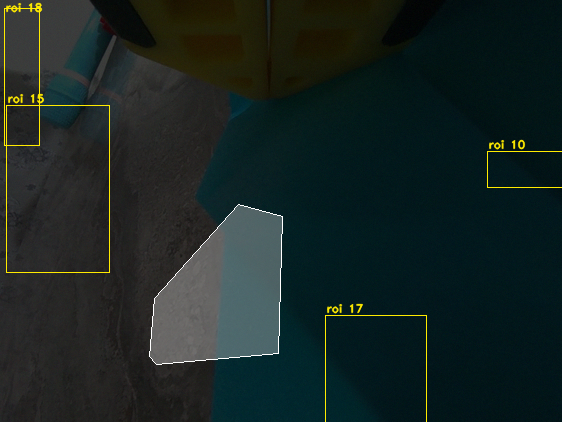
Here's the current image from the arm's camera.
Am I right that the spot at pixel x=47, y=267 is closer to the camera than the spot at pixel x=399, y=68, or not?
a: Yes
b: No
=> b
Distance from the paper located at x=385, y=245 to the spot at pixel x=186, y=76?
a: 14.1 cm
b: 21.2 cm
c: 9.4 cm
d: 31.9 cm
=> a
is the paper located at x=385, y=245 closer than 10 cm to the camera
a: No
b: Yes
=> b
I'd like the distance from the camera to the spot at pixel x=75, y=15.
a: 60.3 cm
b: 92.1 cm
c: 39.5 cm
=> a
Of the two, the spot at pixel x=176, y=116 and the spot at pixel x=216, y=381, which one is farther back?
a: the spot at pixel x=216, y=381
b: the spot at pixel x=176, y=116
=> b
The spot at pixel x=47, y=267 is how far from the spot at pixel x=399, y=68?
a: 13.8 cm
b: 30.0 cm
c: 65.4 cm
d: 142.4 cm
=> b
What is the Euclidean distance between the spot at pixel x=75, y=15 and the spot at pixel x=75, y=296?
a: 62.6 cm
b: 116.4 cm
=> a
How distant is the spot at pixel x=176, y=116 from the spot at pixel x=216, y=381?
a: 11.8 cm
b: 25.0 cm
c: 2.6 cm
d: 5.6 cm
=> a
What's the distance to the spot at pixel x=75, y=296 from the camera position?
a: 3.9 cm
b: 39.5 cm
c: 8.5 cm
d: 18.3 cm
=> d
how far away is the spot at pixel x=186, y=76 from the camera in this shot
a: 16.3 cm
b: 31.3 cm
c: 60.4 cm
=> a
